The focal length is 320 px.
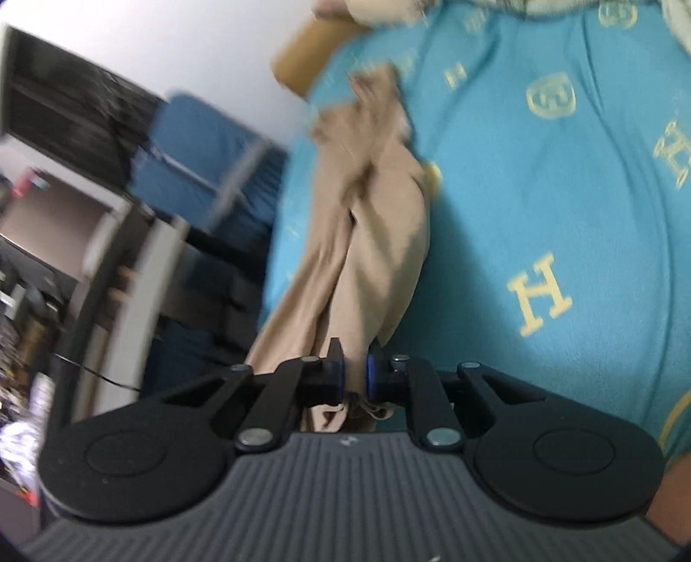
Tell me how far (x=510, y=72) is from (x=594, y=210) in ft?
0.83

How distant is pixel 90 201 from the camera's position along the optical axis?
158.1cm

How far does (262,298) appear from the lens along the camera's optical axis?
165.0 centimetres

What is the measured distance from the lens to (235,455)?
52 millimetres

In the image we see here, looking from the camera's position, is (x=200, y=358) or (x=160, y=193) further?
(x=160, y=193)

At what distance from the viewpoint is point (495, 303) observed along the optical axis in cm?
23.0

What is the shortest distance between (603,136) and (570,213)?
0.307 feet

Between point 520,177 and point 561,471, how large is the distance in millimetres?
277

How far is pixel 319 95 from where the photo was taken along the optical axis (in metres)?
0.90

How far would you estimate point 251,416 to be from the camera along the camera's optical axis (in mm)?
63

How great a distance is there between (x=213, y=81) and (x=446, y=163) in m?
1.29

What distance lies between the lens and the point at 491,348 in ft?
0.71

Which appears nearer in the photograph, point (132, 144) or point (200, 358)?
point (200, 358)

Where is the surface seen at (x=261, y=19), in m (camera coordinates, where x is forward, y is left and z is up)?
(0.930, 0.348, 0.967)

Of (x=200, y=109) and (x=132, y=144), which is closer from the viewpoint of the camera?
(x=200, y=109)

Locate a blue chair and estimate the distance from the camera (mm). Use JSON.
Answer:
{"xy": [207, 148], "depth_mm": 1357}

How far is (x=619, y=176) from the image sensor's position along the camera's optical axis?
0.18 m

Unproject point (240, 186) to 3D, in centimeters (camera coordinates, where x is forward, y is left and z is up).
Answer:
(113.0, 41.6, 30.7)
